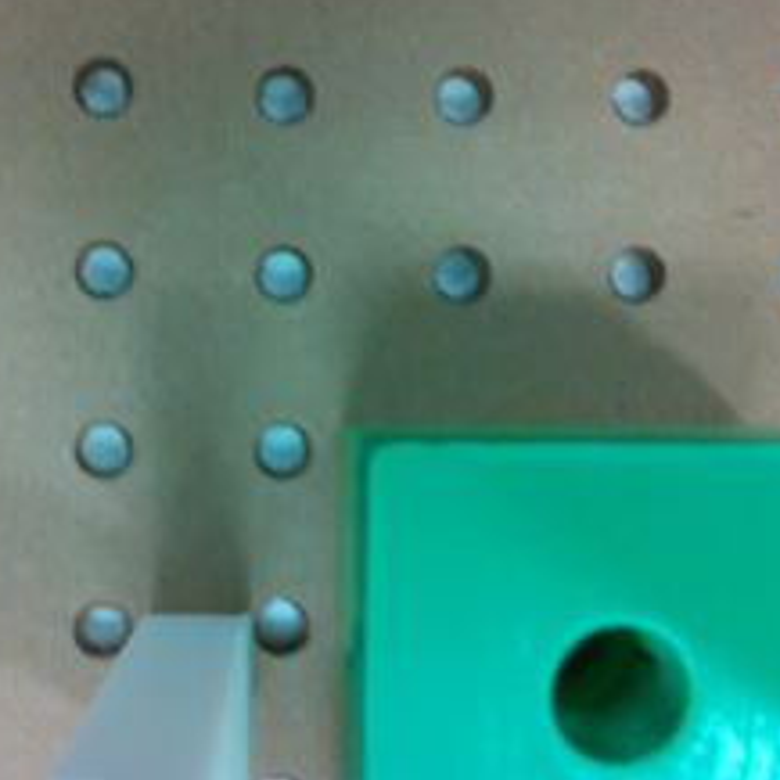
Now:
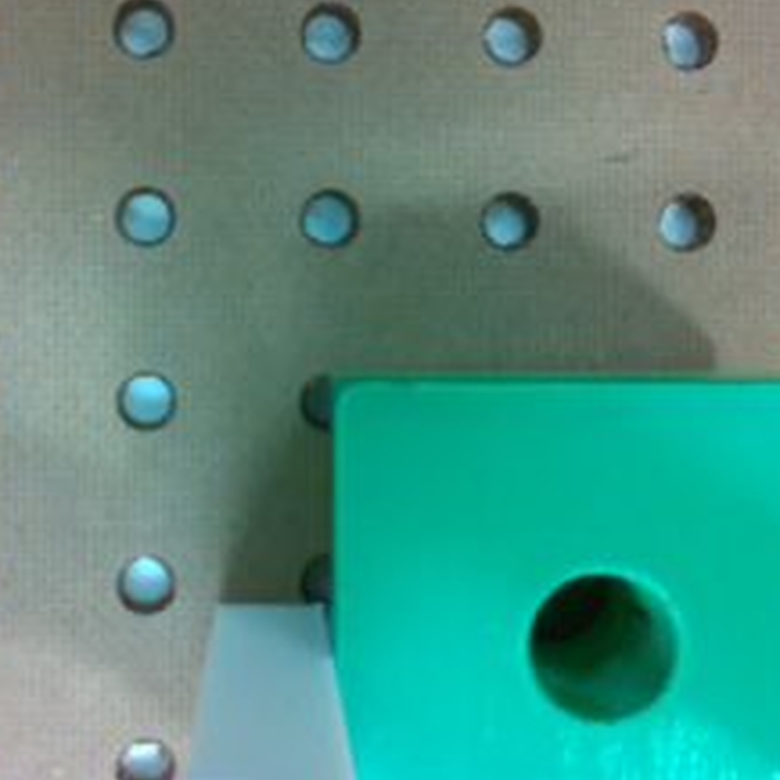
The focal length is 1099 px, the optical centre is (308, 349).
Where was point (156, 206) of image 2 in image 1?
[295, 264]
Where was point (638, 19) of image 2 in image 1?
[761, 80]
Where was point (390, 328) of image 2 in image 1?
[520, 380]
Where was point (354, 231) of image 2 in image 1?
[483, 286]
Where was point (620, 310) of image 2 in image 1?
[744, 362]
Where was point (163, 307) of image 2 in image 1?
[303, 361]
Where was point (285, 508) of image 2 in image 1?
hidden
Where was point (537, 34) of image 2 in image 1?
[664, 95]
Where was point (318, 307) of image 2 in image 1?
[451, 360]
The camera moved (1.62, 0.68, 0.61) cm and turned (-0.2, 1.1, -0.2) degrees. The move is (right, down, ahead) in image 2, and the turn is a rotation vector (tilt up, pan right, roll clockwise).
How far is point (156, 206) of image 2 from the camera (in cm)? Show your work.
Same point in image 1: (295, 264)
Lens distortion: small
Corrected for the turn = (295, 264) rotated by (0.2, -1.1, 0.2) degrees = (274, 260)
Disparity in x = 274 − 156 = 118 px
Pixels from centre = 274 − 308 = -34 px
Depth = (focal length × move right − pixels from centre × move ahead) / disparity = (1099 × 1.62 − (-34) × 0.61) / 118 = (1780.38 − (-20.74)) / 118 = 1801.12 / 118 = 15.3 cm
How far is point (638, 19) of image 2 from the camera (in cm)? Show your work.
Same point in image 1: (761, 80)
Lens distortion: small
Corrected for the turn = (761, 80) rotated by (0.2, -1.1, 0.2) degrees = (738, 80)
Disparity in x = 738 − 638 = 100 px
Pixels from centre = 738 − 308 = 430 px
Depth = (focal length × move right − pixels from centre × move ahead) / disparity = (1099 × 1.62 − 430 × 0.61) / 100 = (1780.38 − 262.3) / 100 = 1518.08 / 100 = 15.2 cm
